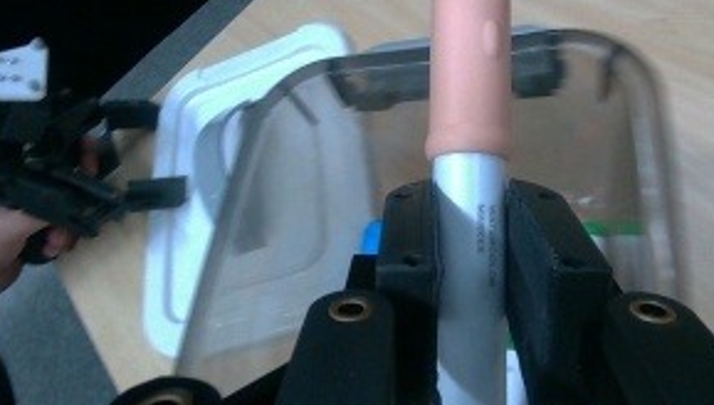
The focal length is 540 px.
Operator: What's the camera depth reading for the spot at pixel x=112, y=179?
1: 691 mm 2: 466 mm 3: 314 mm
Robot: 2: 466 mm
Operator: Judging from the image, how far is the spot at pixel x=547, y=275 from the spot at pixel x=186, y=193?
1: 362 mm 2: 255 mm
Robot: 1: 362 mm
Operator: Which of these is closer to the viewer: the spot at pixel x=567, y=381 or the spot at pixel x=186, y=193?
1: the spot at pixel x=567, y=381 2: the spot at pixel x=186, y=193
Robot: 1: the spot at pixel x=567, y=381
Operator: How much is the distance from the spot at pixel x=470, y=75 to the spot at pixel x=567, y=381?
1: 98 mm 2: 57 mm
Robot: 2: 57 mm
